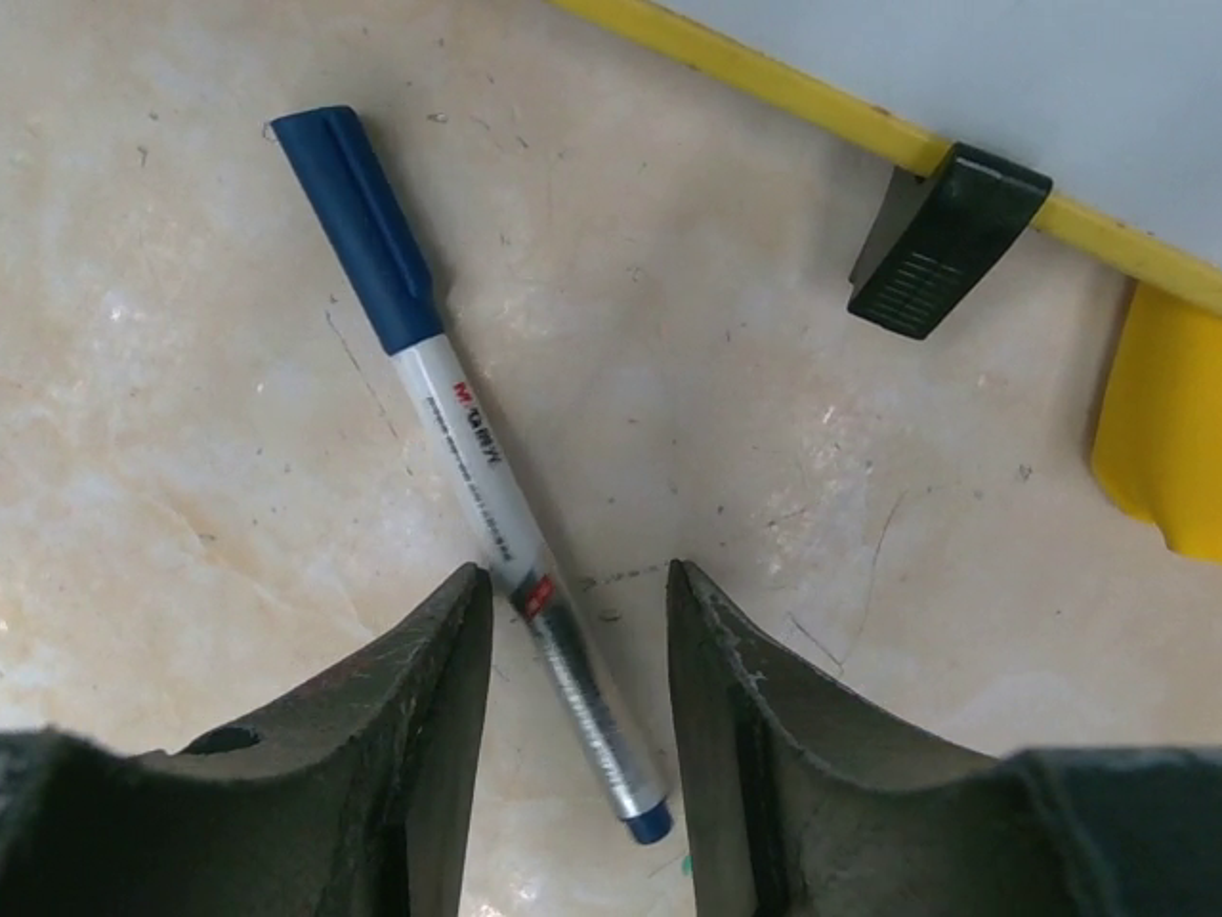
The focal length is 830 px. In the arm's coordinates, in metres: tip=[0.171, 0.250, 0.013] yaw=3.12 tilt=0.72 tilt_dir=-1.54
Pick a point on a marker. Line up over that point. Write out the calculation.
Marker: at (323, 138)
Spot straight below the gripper: (581, 573)
Gap right in the picture ≈ -0.041 m
Gap up in the picture ≈ 0.074 m
Picture right, in the arm's axes = (cos(yaw), sin(yaw)) = (cos(3.12), sin(3.12)) = (-1.000, 0.022)
Picture up, in the arm's axes = (-sin(yaw), cos(yaw)) = (-0.022, -1.000)
Move = gap right · picture right + gap up · picture up = -0.041 · (-1.000, 0.022) + 0.074 · (-0.022, -1.000) = (0.039, -0.075) m
Goal = tip + move = (0.171, 0.250) + (0.039, -0.075) = (0.210, 0.175) m
Distance to move = √(0.039² + (-0.075)²) = 0.085 m
Lined up before the move (within 0.02 m)? 0.085 ≥ 0.02, so no
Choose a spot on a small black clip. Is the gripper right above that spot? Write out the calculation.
Small black clip: at (953, 218)
Spot straight below the gripper: (581, 573)
Gap right in the picture ≈ 0.050 m
Gap up in the picture ≈ 0.059 m
Picture right, in the arm's axes = (cos(yaw), sin(yaw)) = (cos(3.12), sin(3.12)) = (-1.000, 0.022)
Picture up, in the arm's axes = (-sin(yaw), cos(yaw)) = (-0.022, -1.000)
Move = gap right · picture right + gap up · picture up = 0.050 · (-1.000, 0.022) + 0.059 · (-0.022, -1.000) = (-0.051, -0.058) m
Goal = tip + move = (0.171, 0.250) + (-0.051, -0.058) = (0.120, 0.192) m
Distance to move = √((-0.051)² + (-0.058)²) = 0.077 m
Lined up (within 0.02 m)? 0.077 ≥ 0.02, so no
